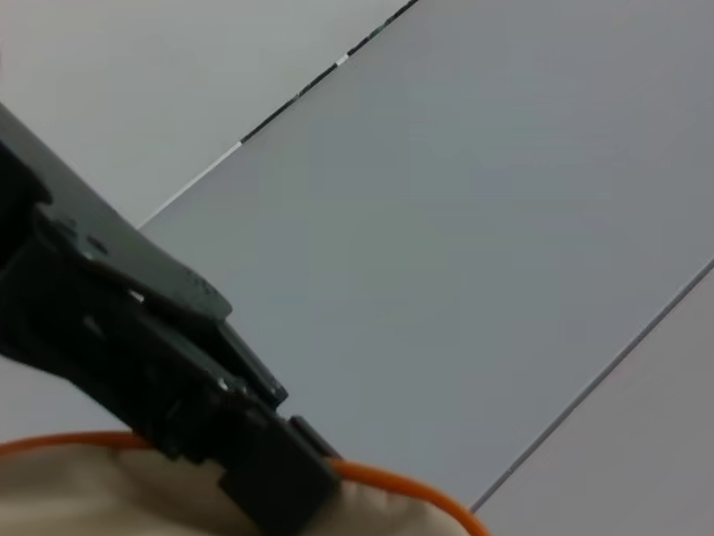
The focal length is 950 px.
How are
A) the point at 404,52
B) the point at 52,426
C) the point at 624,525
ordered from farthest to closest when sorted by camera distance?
the point at 404,52, the point at 52,426, the point at 624,525

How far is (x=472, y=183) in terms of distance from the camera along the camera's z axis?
0.740m

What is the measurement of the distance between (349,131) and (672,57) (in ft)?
0.879

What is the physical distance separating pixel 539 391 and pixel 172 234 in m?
0.343

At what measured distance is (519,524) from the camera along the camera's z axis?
0.551 meters

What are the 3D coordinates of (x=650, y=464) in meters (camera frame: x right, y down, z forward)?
(0.167, 0.112, 0.557)

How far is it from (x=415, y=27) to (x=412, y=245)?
263mm

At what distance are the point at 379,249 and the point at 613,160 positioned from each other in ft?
0.613

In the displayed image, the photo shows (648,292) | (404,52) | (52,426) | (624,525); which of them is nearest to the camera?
(624,525)

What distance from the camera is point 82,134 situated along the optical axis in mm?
765

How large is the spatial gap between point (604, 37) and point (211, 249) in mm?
374

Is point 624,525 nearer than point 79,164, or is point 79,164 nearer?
point 624,525

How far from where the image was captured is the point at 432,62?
843mm

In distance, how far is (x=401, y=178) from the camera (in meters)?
0.765

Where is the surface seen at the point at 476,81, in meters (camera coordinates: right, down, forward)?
(0.102, -0.159, 0.813)

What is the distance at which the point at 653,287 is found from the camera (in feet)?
2.092

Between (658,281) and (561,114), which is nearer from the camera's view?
(658,281)

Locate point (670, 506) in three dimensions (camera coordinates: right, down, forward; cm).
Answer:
(17.2, 13.1, 53.9)

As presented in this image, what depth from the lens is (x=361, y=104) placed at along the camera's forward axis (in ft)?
2.752

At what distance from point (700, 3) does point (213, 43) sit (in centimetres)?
41.0

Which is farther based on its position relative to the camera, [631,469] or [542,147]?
[542,147]

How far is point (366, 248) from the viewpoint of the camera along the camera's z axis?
0.725m

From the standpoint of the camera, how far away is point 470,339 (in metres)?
0.643
